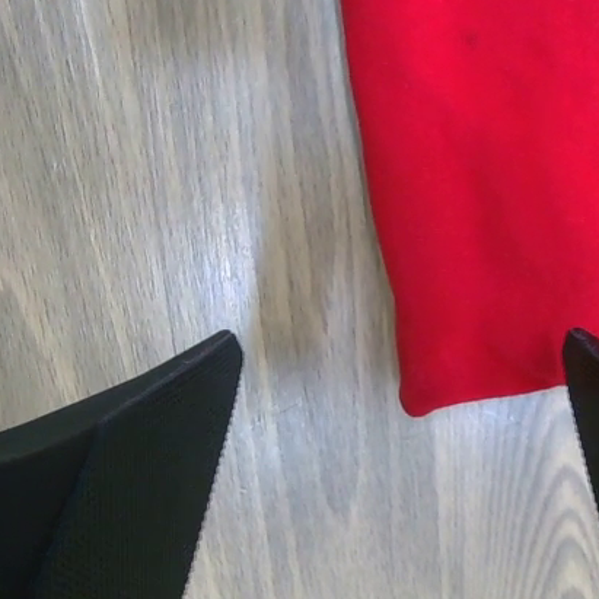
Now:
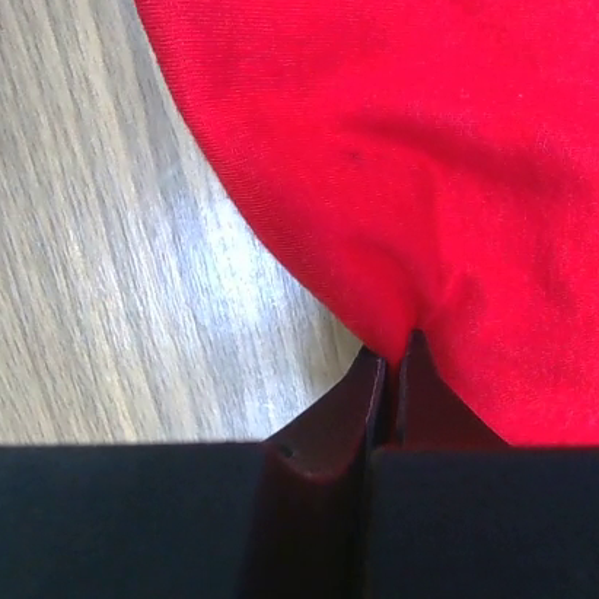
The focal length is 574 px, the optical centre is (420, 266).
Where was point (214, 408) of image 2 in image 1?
[307, 272]
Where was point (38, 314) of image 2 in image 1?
[167, 169]
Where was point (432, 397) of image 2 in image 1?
on the gripper
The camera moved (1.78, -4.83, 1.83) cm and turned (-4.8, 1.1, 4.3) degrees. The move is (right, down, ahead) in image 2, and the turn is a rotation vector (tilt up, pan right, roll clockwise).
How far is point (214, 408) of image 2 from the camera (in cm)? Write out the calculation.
Same point in image 1: (307, 272)
Lens distortion: small
Without the rotation = (307, 272) rotated by (4.8, -1.1, -4.3) degrees = (294, 233)
Parallax in y = 233 - 408 = -175 px
Pixels from centre = 233 - 266 = -33 px
Depth = (focal length * move down - pixels from centre * move ahead) / parallax = (574 * (-4.83) - (-33) * 1.83) / (-175) = (-2772.42 - (-60.39)) / (-175) = -2712.03 / (-175) = 15.5 cm
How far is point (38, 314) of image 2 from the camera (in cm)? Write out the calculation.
Same point in image 1: (167, 169)
Lens distortion: small
Without the rotation = (167, 169) rotated by (4.8, -1.1, -4.3) degrees = (141, 138)
Parallax in y = 138 - 314 = -176 px
Pixels from centre = 138 - 266 = -128 px
Depth = (focal length * move down - pixels from centre * move ahead) / parallax = (574 * (-4.83) - (-128) * 1.83) / (-176) = (-2772.42 - (-234.24)) / (-176) = -2538.18 / (-176) = 14.4 cm
